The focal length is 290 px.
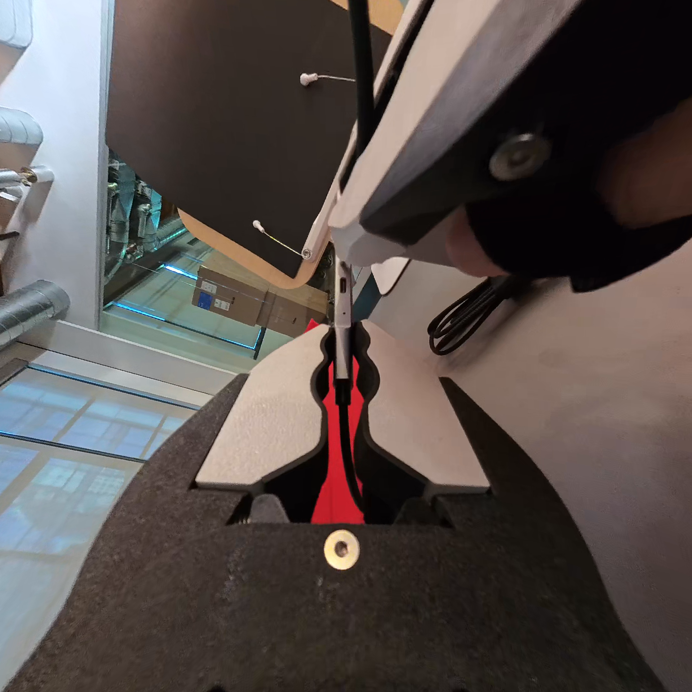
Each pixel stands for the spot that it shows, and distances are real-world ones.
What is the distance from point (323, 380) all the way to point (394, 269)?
0.389m

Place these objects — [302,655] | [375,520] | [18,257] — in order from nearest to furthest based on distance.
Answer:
1. [302,655]
2. [375,520]
3. [18,257]

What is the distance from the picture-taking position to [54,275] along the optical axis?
2.703 metres

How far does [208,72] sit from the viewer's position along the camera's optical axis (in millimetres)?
366

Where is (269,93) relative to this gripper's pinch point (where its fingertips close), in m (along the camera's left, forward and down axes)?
(0.091, 0.205, -0.295)

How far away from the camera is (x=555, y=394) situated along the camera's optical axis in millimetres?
171

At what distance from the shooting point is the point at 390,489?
0.069 m

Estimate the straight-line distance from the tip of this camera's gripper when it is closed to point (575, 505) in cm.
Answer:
14.5

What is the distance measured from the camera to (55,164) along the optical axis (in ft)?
7.358

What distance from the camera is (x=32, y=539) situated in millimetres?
1993

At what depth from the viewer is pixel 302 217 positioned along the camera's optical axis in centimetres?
39.1

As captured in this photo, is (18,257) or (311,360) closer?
(311,360)

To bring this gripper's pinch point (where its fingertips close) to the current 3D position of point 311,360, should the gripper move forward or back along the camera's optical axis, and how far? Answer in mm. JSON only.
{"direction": "back", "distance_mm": 43}

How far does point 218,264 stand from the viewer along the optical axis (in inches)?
125.94

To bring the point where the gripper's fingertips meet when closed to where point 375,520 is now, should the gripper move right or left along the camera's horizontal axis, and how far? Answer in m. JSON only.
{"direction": "right", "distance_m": 0.020}

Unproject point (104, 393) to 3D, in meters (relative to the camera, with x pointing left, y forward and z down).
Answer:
(2.486, 2.992, 0.492)

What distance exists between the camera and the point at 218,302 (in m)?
3.246

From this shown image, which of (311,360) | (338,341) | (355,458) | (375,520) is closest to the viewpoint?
(355,458)

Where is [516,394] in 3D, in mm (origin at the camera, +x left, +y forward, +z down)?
(-114, 195, 33)

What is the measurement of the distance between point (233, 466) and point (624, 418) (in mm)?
174

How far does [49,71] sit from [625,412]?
337.4 cm

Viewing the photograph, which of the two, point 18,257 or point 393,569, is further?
point 18,257

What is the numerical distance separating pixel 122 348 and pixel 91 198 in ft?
4.693

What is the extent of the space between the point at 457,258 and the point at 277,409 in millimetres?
62

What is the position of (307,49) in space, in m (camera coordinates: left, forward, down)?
(0.042, 0.320, -0.328)

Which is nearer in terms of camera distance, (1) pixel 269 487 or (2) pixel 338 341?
(1) pixel 269 487

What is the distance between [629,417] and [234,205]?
0.467m
